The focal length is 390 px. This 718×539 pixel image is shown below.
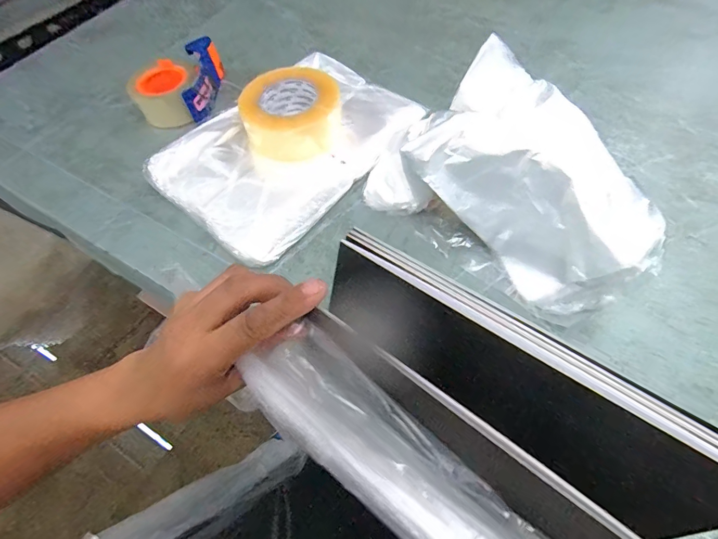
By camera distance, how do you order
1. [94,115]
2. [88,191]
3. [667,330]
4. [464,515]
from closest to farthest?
[464,515] < [667,330] < [88,191] < [94,115]

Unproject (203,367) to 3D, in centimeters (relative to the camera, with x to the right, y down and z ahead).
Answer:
(-8.3, 5.2, 20.6)

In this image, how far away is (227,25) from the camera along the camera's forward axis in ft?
2.60

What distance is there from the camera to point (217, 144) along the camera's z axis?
54.3 centimetres

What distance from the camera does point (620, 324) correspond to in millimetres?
409

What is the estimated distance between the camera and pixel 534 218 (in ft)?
1.35

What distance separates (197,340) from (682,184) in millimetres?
609

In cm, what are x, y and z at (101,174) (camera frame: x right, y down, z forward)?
(-40.1, -14.8, 60.4)

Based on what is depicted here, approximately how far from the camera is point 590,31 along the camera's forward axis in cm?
74.2

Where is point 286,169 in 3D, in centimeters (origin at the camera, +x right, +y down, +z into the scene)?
(-9.5, -13.2, 51.0)

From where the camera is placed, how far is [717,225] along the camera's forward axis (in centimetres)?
47.2

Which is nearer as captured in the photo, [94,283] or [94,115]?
[94,115]

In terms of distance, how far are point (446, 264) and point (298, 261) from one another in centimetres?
17.9

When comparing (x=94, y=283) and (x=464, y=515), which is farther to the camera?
(x=94, y=283)

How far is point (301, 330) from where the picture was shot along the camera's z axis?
8.83 inches

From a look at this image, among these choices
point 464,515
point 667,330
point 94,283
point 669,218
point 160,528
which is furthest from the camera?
point 94,283

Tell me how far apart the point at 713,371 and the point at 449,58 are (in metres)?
0.61

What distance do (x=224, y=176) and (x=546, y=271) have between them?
1.339 ft

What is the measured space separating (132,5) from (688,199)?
45.35 inches

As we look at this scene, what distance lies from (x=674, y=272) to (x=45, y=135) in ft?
3.12

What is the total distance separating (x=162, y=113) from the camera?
2.027 feet

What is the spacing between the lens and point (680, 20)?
77.0 cm
